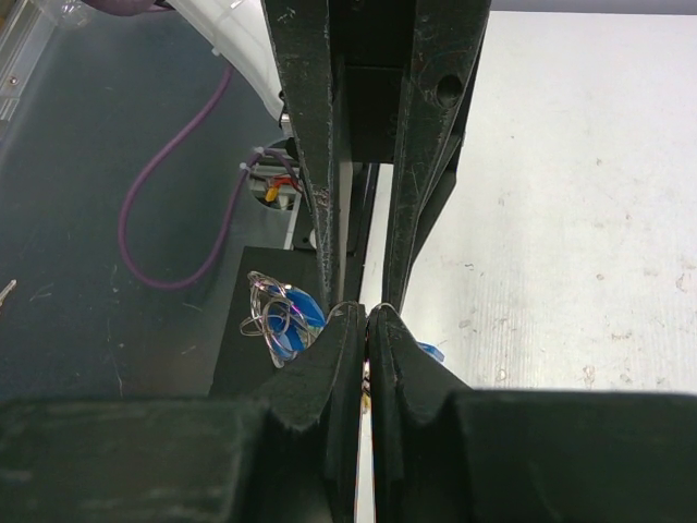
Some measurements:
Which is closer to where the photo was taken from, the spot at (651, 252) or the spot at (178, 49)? the spot at (651, 252)
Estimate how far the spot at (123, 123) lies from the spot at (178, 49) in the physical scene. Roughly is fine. 13 centimetres
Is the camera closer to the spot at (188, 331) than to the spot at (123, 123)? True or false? true
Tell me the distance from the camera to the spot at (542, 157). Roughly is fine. 52 centimetres
